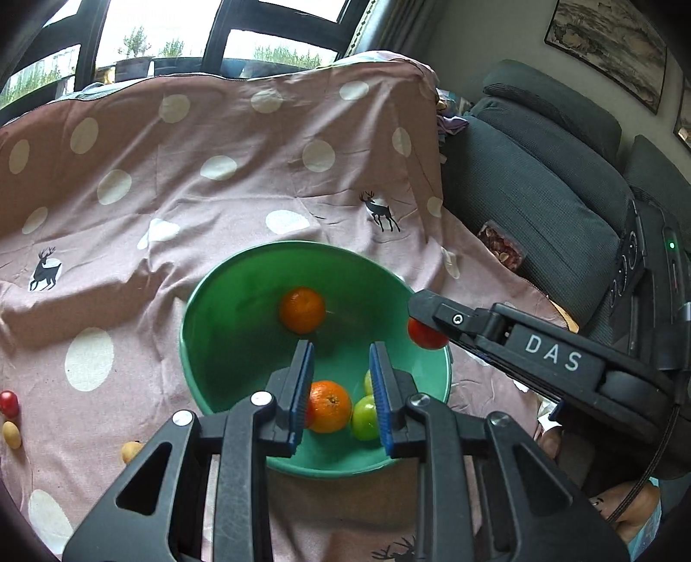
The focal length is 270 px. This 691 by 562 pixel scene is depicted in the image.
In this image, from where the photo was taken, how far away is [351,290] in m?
0.28

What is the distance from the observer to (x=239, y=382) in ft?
0.67

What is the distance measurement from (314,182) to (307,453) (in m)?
0.44

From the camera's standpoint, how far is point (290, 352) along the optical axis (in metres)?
0.24

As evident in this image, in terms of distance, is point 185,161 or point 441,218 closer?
point 185,161

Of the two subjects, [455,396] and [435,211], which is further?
[435,211]

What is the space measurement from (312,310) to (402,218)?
1.146 feet

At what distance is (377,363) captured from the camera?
10.4cm

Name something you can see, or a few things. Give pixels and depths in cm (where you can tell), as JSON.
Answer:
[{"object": "red fruit", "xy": [9, 402]}, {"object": "dark sofa", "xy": [540, 182], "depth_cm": 54.3}, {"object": "snack packet", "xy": [501, 247], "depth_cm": 51.8}, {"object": "tomato", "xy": [426, 335], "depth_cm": 14.7}, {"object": "green bowl", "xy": [225, 329], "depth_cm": 22.2}]

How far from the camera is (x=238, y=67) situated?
32.68 inches

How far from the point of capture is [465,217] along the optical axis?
60.0 centimetres

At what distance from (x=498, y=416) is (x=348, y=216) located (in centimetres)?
44.3

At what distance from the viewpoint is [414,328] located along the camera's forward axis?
0.15 m

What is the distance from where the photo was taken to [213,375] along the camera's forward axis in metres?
0.19

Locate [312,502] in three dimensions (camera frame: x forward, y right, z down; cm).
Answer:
(14.9, -2.6, 16.6)

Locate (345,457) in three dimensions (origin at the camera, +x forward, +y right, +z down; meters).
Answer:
(0.183, -0.001, 0.142)

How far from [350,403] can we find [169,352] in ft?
0.52
